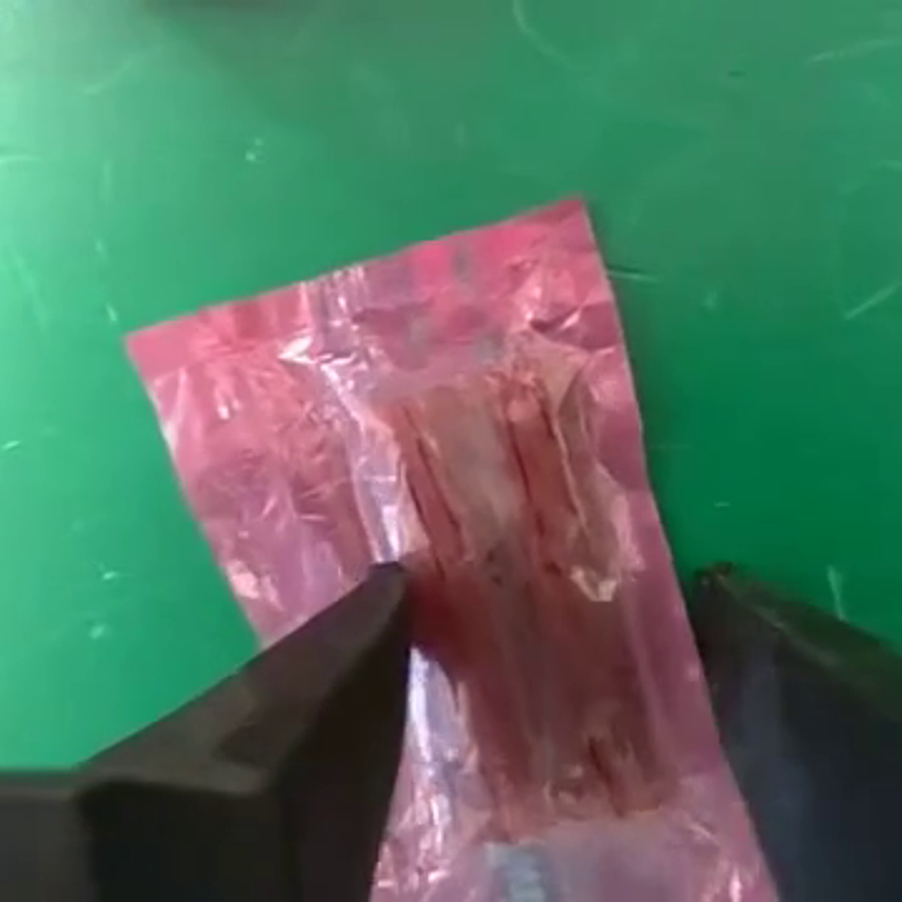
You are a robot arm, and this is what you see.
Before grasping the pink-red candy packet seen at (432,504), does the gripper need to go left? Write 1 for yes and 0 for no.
1

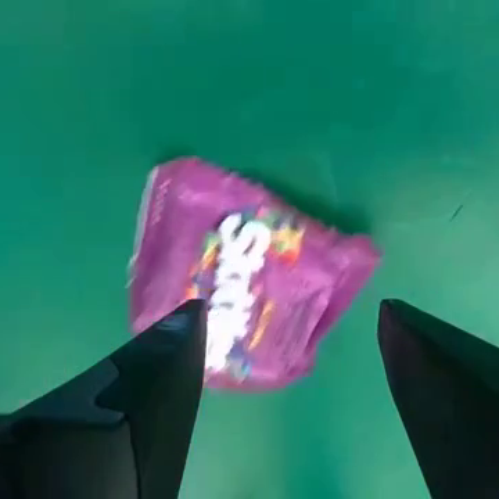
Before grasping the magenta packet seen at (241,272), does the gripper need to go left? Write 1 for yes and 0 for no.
1

